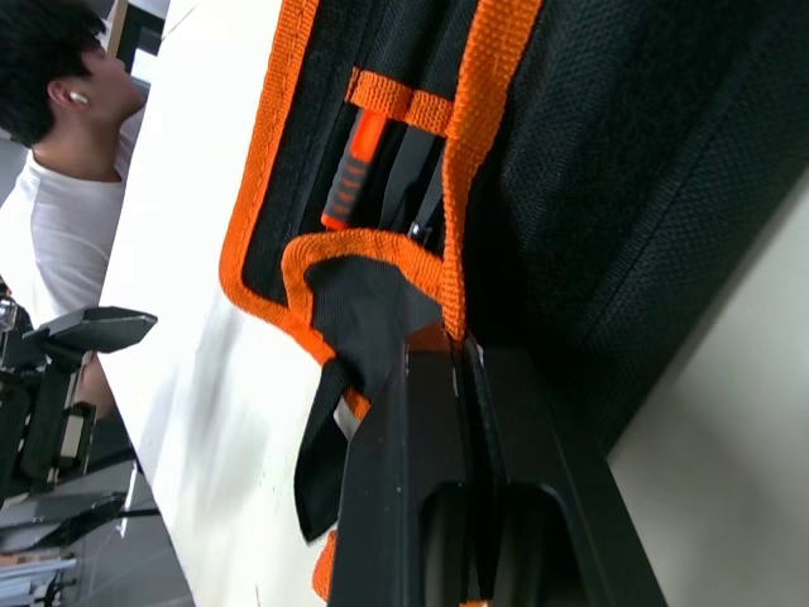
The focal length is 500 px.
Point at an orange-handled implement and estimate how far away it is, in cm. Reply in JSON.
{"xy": [352, 172], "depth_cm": 13.8}
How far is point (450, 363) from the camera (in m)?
0.07
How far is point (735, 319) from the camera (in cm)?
8.4
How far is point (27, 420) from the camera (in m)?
0.23
